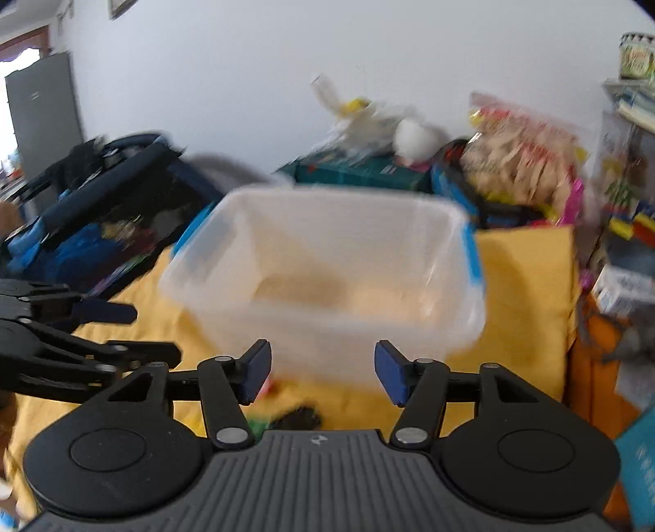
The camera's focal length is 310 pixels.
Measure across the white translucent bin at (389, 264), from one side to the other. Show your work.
Real size ≈ 20.2 cm
Edge pixels: (315, 376), (333, 188)
Apparent size = √((333 − 315)² + (376 − 188)²) = 189 px
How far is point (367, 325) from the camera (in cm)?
20.5
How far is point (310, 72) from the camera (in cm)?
65.0
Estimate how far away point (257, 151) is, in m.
0.909
